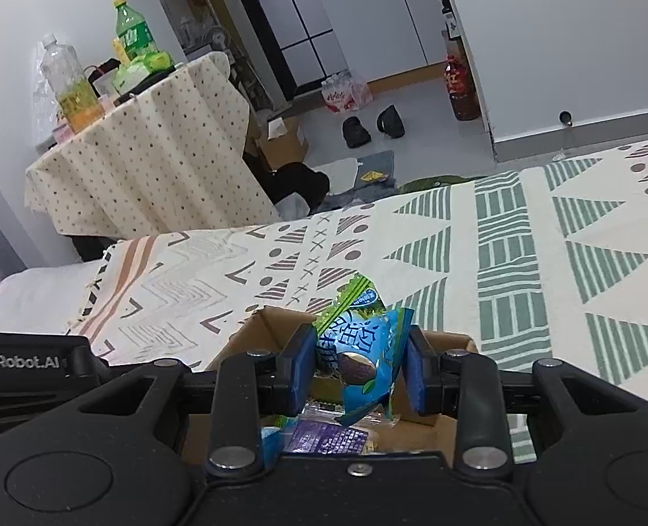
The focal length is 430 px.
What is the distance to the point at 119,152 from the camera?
30.10 inches

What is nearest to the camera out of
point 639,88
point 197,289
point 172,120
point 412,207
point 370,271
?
point 370,271

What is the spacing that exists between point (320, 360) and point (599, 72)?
4.725 feet

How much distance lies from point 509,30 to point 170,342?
49.42 inches

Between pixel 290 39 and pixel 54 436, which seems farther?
pixel 290 39

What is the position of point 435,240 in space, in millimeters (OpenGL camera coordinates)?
(116, 23, -439)

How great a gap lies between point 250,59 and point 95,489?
3455mm

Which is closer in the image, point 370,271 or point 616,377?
point 616,377

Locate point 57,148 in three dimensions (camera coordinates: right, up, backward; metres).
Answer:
(-0.567, 0.226, -0.755)

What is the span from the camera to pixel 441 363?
3.94 inches

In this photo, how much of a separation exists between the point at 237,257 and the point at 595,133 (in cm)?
125.5

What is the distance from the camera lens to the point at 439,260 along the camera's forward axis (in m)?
0.41

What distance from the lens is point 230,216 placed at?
0.94 meters

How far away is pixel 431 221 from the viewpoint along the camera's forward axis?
1.534ft

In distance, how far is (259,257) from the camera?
57.1 cm

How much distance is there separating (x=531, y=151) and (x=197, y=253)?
117.8 cm

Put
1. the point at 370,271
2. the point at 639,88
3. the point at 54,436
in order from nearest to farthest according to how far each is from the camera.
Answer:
the point at 54,436 → the point at 370,271 → the point at 639,88

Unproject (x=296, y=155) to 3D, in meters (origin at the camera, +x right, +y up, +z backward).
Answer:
(-0.136, 0.519, -2.039)

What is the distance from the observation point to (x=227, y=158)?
89.2cm

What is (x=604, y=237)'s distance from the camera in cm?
32.0

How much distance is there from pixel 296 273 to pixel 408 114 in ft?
5.78

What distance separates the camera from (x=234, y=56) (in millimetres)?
2886

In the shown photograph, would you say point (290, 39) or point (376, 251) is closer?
point (376, 251)
